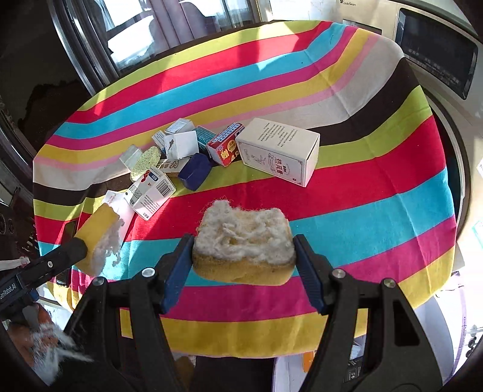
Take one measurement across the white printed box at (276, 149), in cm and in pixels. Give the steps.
Actual size ≈ 6.8 cm
Opposite edges: (268, 173), (285, 124)
Size in pixels = sqrt((285 - 268)^2 + (173 - 124)^2) = 52 px
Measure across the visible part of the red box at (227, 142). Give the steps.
Actual size ≈ 4.2 cm
Opposite edges: (220, 133), (237, 155)
Size in pixels = sqrt((237 - 220)^2 + (155 - 133)^2) = 28 px
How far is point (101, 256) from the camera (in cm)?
12.5
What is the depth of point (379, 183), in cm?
20.3
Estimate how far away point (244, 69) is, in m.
0.385
